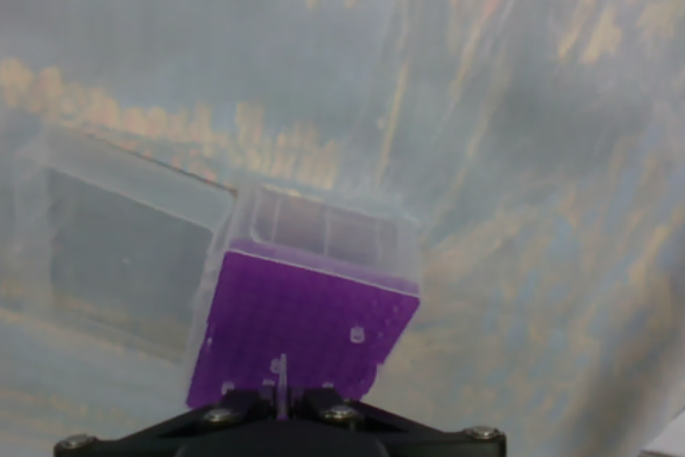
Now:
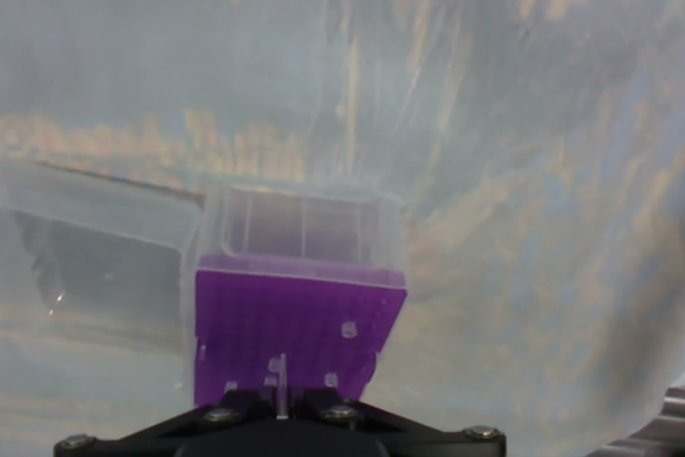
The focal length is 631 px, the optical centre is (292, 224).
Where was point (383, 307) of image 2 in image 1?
[393, 315]
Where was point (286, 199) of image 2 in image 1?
[312, 205]
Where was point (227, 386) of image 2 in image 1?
[224, 387]
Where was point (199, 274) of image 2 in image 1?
[228, 255]
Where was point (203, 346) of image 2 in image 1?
[210, 339]
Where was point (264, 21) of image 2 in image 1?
[328, 29]
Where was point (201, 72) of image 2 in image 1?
[261, 68]
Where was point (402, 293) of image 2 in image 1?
[415, 302]
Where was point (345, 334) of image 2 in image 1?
[353, 338]
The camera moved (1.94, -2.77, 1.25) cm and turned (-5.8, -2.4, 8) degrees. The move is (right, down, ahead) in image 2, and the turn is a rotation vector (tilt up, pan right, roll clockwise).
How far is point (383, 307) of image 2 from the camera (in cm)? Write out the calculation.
Match in image 1: (393, 315)
Lens distortion: small
With the camera's turn undone = (393, 315) rotated by (5.8, 2.4, -8) degrees = (427, 234)
Shift in y = 234 − 307 = -73 px
Pixels from centre = 234 − 224 = 10 px
Depth = (focal length × move down − pixels from centre × move ahead) ÷ shift = (631 × (-2.77) − 10 × 1.25) ÷ (-73) = (-1747.87 − 12.5) ÷ (-73) = -1760.37 ÷ (-73) = 24.1 cm
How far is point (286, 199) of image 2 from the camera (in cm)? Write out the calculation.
Match in image 1: (312, 205)
Lens distortion: small
With the camera's turn undone = (312, 205) rotated by (5.8, 2.4, -8) degrees = (331, 136)
Shift in y = 136 − 199 = -63 px
Pixels from centre = 136 − 224 = -88 px
Depth = (focal length × move down − pixels from centre × move ahead) ÷ shift = (631 × (-2.77) − (-88) × 1.25) ÷ (-63) = (-1747.87 − (-110)) ÷ (-63) = -1637.87 ÷ (-63) = 26.0 cm
